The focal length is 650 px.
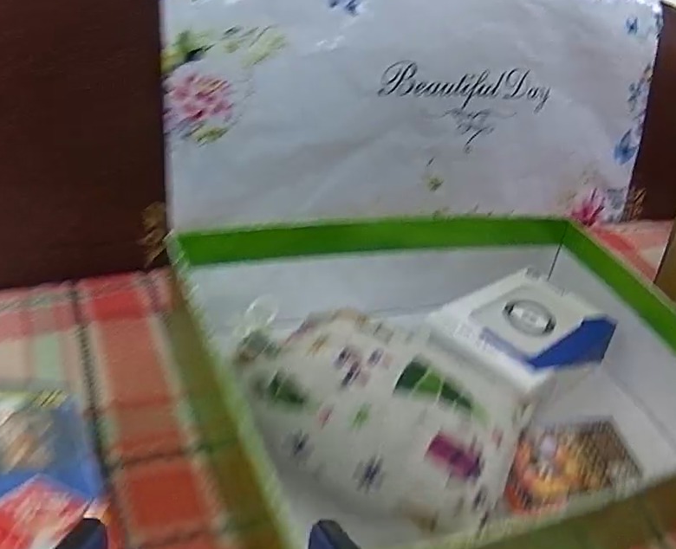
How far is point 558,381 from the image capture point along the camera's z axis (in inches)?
13.86

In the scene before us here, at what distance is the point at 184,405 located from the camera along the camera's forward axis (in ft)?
1.040

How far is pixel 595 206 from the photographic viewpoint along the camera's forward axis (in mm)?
627

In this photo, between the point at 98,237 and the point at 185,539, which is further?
the point at 98,237

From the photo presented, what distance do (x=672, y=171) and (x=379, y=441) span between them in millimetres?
594

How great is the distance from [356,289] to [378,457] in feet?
0.517

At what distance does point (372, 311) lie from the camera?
0.404m

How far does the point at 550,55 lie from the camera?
0.514 m

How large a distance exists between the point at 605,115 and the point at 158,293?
17.58 inches

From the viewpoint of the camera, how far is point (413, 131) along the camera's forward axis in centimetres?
48.8

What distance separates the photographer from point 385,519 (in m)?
0.245

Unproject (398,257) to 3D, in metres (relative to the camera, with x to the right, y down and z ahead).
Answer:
(0.037, -0.011, 0.394)

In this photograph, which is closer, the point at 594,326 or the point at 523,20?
the point at 594,326

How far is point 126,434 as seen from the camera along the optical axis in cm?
29.2

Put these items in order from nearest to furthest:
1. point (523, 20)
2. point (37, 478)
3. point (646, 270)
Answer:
point (37, 478)
point (523, 20)
point (646, 270)

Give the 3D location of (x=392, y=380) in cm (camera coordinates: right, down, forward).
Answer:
(2.3, 4.3, 26.7)

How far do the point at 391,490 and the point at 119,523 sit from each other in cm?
11.5

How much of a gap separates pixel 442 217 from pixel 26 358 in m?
0.260

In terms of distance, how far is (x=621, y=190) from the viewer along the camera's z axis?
0.635 m

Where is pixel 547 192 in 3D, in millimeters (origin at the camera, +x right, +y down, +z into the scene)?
(198, -81, 585)

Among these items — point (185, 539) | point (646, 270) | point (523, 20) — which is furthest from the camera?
point (646, 270)

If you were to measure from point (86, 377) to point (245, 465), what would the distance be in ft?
0.486

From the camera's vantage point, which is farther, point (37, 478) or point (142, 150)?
point (142, 150)
